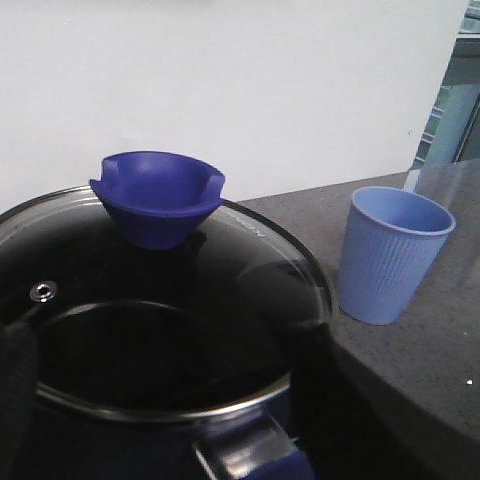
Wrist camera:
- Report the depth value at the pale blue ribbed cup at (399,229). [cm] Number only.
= 38.2
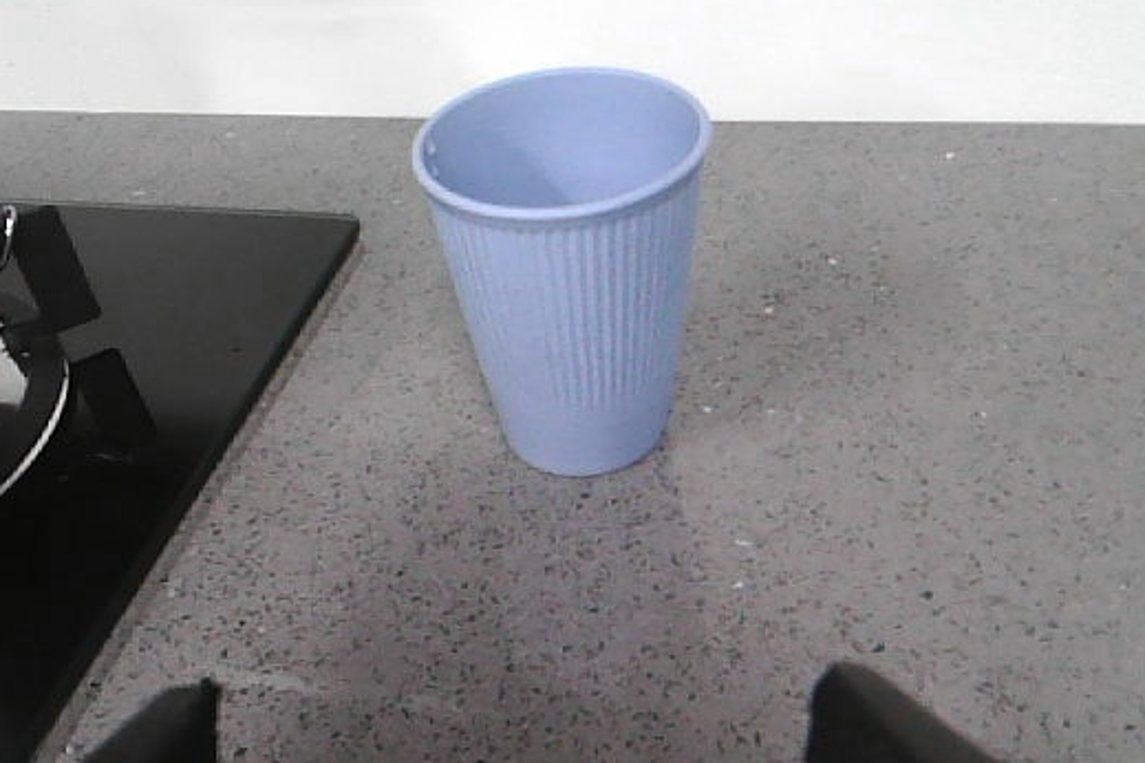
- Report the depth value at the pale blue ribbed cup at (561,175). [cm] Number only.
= 33.9
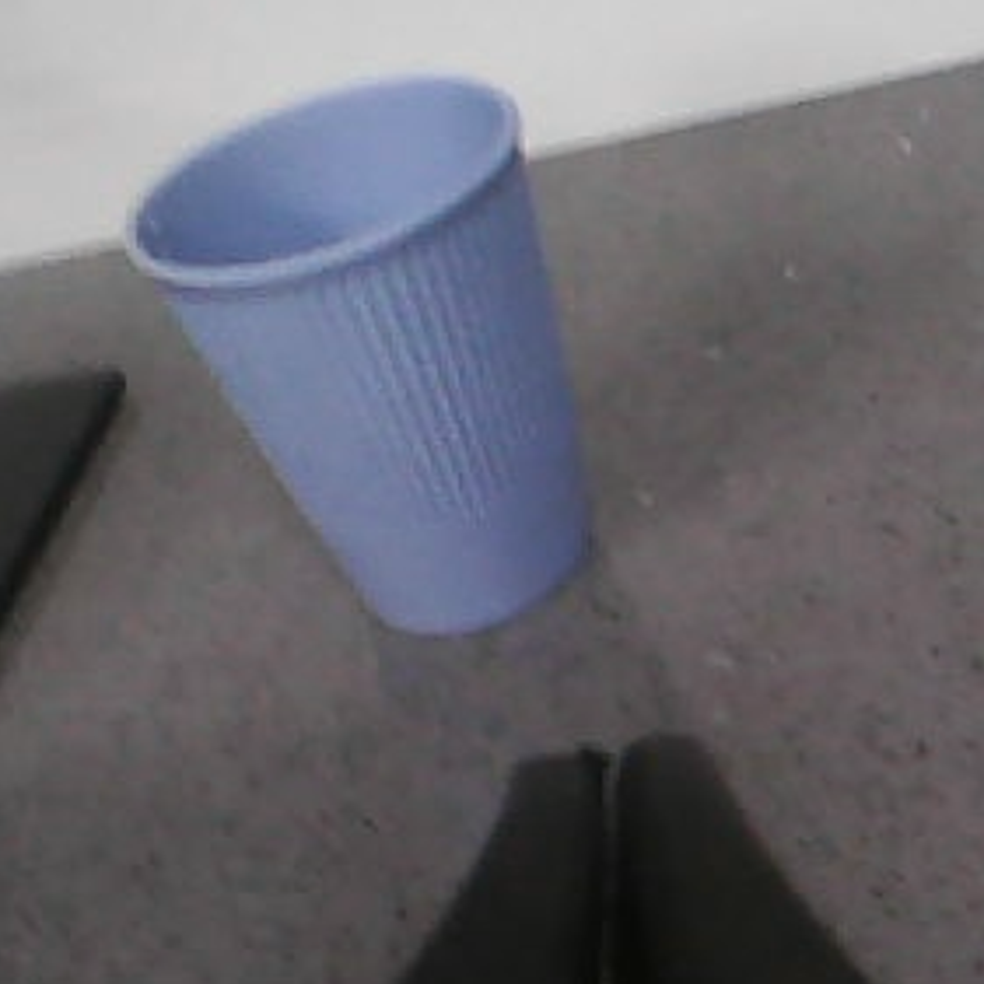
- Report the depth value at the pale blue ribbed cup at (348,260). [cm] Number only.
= 31.0
